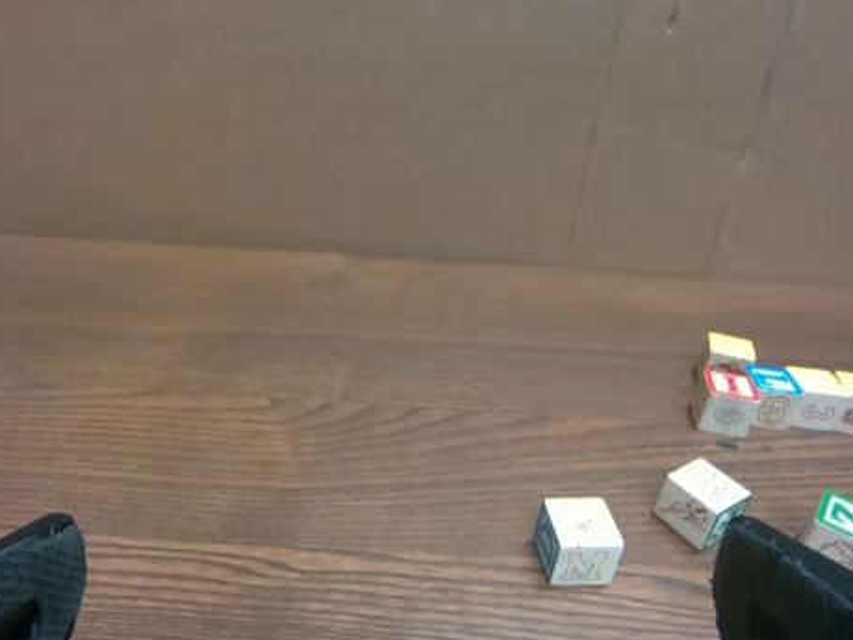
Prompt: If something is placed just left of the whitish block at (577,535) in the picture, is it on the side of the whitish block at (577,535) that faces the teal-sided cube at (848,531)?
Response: No

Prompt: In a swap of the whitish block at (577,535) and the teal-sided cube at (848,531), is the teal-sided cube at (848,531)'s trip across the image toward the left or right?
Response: Left

